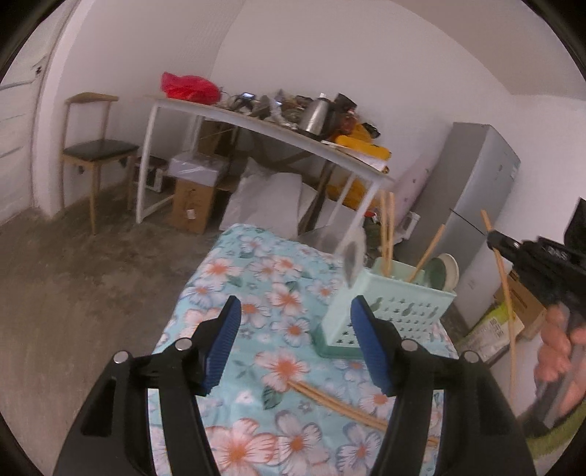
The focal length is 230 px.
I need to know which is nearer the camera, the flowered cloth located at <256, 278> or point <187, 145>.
the flowered cloth located at <256, 278>

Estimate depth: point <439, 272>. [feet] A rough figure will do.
approx. 1 ft

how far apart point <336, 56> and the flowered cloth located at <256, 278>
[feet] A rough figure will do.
approx. 7 ft

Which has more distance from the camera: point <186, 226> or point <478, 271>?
point <478, 271>

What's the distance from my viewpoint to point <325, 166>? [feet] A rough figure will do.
approx. 5 ft

